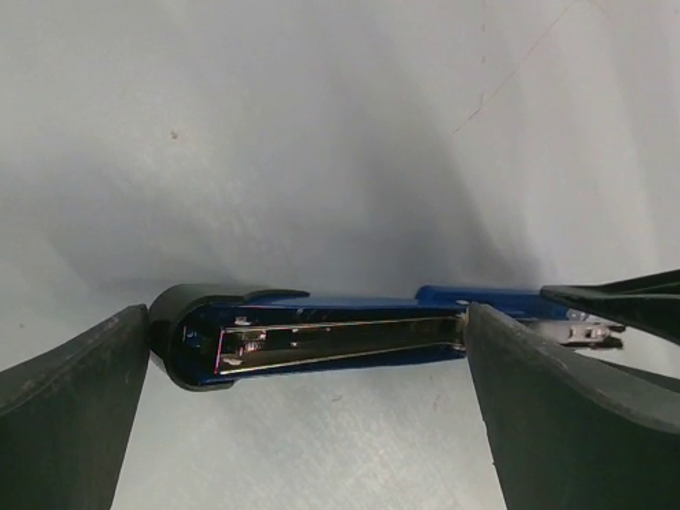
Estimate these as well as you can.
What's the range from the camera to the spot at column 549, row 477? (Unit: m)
0.101 m
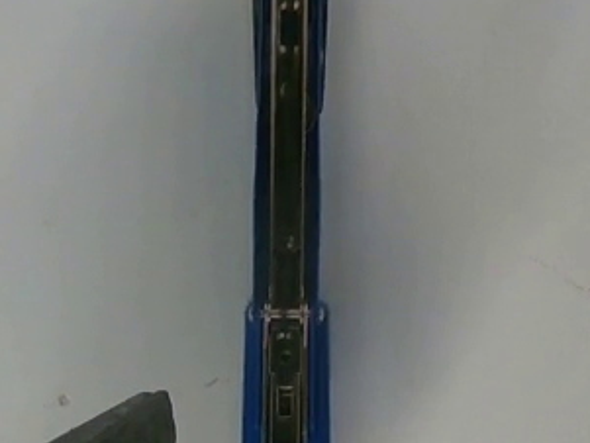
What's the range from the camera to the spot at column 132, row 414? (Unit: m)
0.131 m
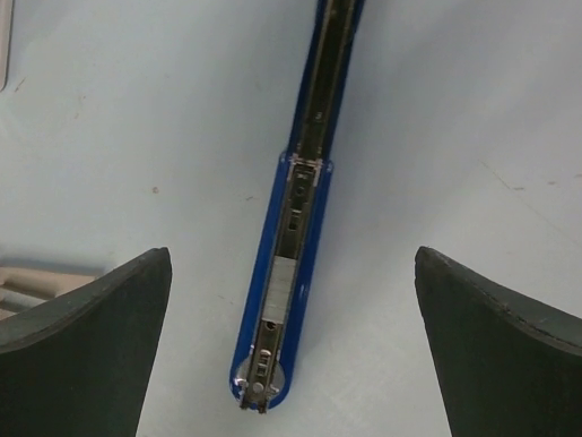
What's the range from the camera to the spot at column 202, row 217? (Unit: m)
0.267 m
